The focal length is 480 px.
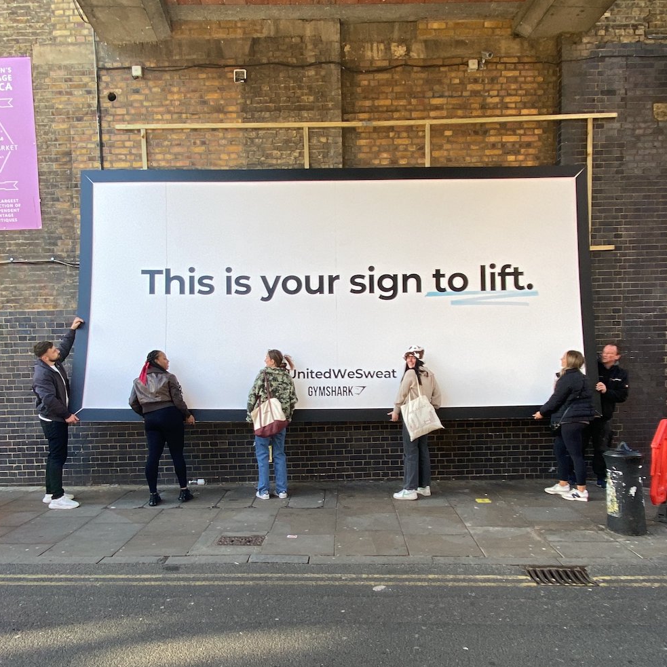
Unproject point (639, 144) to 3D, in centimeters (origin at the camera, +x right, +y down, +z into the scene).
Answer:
(411, -253, 647)

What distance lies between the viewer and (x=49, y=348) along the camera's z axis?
574 centimetres

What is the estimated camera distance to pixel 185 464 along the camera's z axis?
6.11m

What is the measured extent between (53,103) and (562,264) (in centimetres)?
707

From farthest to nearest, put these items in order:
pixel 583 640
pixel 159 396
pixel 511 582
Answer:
pixel 159 396 → pixel 511 582 → pixel 583 640

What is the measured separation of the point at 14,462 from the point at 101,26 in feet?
19.4

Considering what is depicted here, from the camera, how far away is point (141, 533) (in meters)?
4.91

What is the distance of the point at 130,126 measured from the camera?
649 cm

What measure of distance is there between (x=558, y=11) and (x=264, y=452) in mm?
6600

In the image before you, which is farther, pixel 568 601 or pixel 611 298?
pixel 611 298

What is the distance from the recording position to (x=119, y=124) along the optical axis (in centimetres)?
654

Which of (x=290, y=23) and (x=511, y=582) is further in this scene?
(x=290, y=23)

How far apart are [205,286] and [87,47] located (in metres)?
3.71

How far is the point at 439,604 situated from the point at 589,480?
3908 millimetres

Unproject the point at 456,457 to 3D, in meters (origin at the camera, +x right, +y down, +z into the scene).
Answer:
(1.67, 1.67, 6.49)

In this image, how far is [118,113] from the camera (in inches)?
258

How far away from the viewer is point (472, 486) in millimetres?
6234

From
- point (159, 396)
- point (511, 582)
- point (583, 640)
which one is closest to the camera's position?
point (583, 640)

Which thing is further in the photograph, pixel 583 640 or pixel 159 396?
pixel 159 396

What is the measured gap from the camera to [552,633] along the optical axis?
320cm

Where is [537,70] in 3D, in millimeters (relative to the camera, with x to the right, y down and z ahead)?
(2799, -3620, 6622)

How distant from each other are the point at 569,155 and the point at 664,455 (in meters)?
3.95

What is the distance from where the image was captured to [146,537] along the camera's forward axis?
482cm
